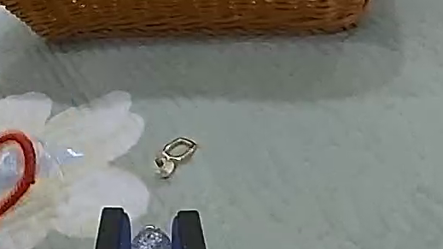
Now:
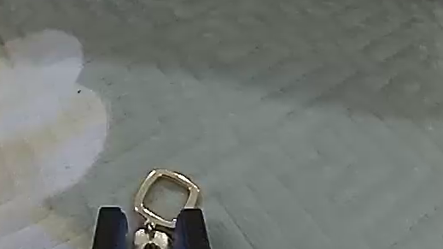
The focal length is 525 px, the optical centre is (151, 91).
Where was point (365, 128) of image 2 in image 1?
[283, 109]
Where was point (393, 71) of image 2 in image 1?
[306, 81]
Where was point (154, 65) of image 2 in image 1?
[169, 98]
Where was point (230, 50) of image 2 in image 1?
[211, 86]
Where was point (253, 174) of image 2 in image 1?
[217, 136]
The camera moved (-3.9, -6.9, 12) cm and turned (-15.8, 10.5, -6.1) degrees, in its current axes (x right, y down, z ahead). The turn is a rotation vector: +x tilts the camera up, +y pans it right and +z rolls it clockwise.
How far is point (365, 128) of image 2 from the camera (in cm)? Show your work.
Same point in image 1: (283, 109)
Lens distortion: too large to triangulate
Depth by eye ≈ 13.9 cm
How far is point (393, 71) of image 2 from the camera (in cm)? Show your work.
Same point in image 1: (306, 81)
Lens distortion: too large to triangulate
Depth by eye ≈ 15.2 cm
